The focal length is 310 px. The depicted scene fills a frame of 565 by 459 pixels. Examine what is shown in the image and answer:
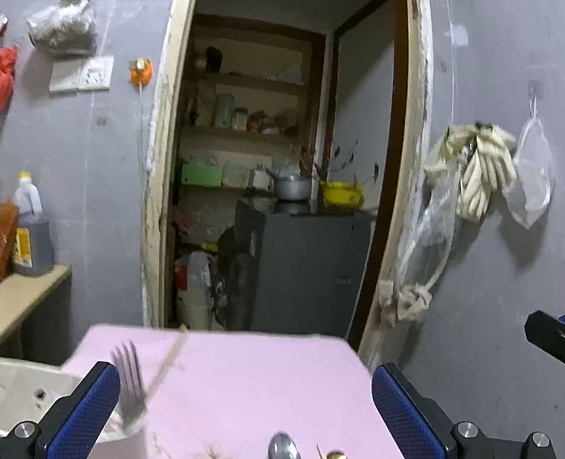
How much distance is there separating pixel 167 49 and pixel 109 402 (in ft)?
2.616

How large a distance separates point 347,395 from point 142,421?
324 mm

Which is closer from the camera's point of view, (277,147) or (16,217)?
(16,217)

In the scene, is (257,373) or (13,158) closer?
(257,373)

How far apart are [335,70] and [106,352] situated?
6.603 ft

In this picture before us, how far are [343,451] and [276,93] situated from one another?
2151mm

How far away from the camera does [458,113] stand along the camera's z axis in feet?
2.687

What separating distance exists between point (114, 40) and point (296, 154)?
1592mm

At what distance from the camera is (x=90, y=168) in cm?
63.9

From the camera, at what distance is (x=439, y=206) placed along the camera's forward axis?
29.14 inches

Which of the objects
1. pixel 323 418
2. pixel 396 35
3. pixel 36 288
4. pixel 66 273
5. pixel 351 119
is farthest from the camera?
pixel 351 119

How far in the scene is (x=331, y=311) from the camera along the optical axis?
135.2 centimetres

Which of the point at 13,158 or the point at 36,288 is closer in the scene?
the point at 36,288

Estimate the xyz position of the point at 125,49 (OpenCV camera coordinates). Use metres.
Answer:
(-0.367, -0.472, 0.600)

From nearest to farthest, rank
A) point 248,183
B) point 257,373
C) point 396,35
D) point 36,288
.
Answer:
point 257,373, point 36,288, point 396,35, point 248,183

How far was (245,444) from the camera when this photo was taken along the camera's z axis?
27.5 centimetres

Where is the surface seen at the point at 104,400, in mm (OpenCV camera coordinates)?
(-58, 54, 76)

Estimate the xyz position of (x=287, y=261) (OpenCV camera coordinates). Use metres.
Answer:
(0.019, 0.126, 1.214)

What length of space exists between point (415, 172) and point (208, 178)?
1.307 meters

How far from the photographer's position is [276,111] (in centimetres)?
207.1

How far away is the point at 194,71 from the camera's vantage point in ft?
5.863

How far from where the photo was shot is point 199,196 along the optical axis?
1.957 metres

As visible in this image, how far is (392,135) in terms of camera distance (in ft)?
3.111
